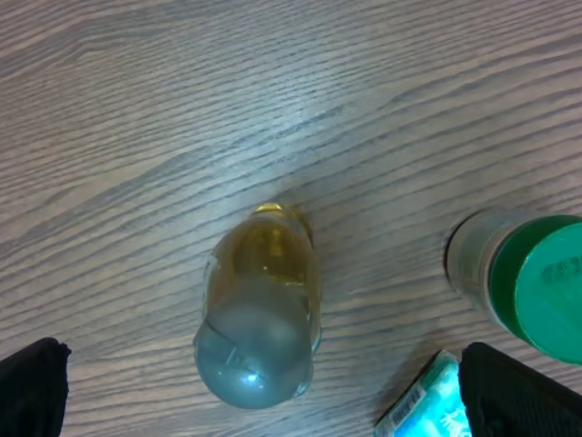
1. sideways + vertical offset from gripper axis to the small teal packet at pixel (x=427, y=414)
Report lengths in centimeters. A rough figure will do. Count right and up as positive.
9, -14
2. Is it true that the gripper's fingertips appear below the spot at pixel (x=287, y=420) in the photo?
no
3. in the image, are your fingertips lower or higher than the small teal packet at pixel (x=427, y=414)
higher
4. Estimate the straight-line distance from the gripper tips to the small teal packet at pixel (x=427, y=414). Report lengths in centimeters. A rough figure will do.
19
